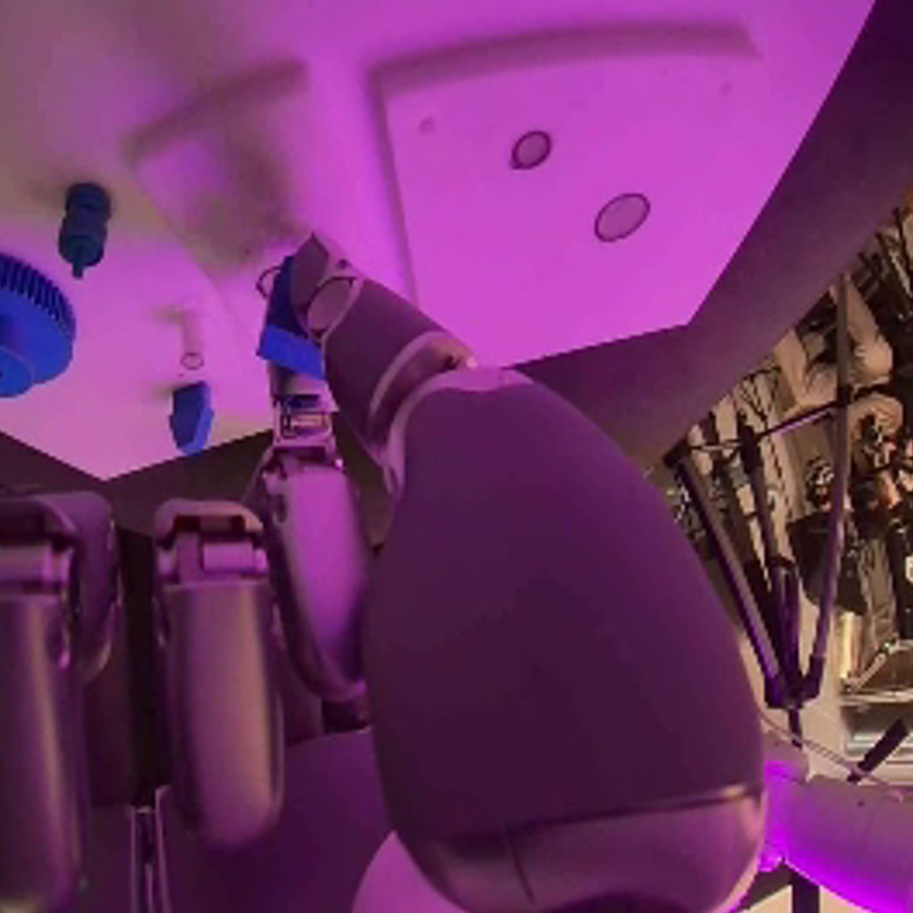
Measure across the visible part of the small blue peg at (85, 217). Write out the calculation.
True size: about 2.2 cm
Opposite edges: (75, 274), (92, 186)
Apparent size = sqrt((92 - 75)^2 + (274 - 186)^2) = 90 px
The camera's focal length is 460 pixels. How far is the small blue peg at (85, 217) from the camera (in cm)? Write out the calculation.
Depth = focal length * true size / apparent size = 460 * 2.2 / 90 = 11.2 cm
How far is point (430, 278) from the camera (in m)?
0.164
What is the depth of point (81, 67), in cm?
8.0
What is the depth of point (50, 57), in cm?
7.5
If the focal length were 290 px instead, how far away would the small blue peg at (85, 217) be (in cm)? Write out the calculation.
Depth = focal length * true size / apparent size = 290 * 2.2 / 90 = 7.1 cm
